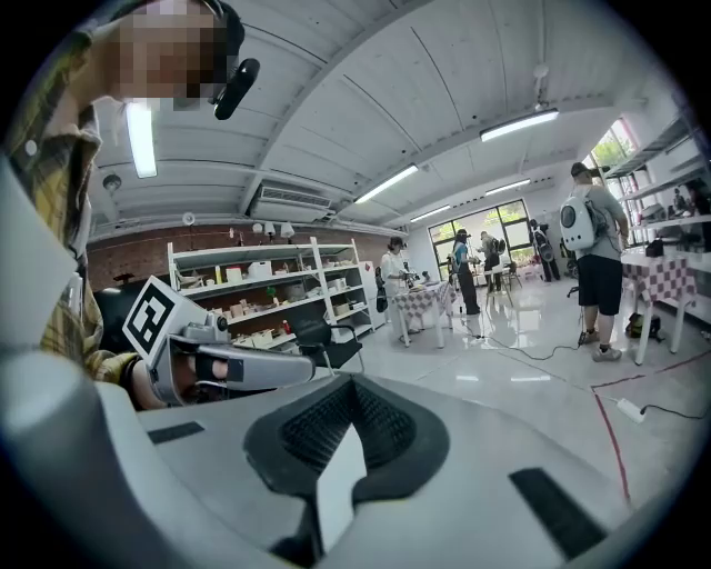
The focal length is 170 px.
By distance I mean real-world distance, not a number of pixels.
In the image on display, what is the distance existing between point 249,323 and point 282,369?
2.53m

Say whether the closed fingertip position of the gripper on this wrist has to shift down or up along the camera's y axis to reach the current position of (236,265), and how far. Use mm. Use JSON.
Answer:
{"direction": "up", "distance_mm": 458}

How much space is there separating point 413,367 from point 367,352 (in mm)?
875

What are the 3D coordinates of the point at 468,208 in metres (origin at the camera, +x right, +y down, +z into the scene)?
(3.546, -2.616, 4.375)

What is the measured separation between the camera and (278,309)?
6.968 feet

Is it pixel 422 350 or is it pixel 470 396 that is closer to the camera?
pixel 470 396

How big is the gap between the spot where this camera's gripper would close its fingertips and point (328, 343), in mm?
2023

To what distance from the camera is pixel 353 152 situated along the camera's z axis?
2019 mm

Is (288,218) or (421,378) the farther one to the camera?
(288,218)

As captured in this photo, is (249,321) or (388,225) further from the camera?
(388,225)

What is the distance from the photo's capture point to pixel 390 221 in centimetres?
473.6

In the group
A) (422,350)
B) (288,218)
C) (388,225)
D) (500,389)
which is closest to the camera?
(500,389)

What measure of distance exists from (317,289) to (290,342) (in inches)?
38.40

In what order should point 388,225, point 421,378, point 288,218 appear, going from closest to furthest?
point 421,378, point 288,218, point 388,225

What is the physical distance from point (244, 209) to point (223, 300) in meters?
1.50

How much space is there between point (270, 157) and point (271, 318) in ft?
7.16

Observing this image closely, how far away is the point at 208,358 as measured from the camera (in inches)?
4.75

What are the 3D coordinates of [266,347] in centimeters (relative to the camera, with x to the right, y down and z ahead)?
(-113.6, 70.9, 195.1)

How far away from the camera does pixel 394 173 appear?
220.1 centimetres

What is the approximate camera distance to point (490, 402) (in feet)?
2.99

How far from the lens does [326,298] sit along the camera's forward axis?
2775mm

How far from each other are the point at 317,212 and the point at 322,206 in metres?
0.21

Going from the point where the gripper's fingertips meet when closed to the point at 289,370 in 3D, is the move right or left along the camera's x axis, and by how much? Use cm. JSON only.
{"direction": "left", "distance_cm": 5.5}

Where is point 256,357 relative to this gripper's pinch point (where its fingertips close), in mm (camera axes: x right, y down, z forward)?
(-81, 5, 26)

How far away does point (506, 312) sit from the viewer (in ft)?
7.56

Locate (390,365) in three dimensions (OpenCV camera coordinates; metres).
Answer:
(0.438, 0.906, 1.961)

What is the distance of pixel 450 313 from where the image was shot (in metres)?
2.30
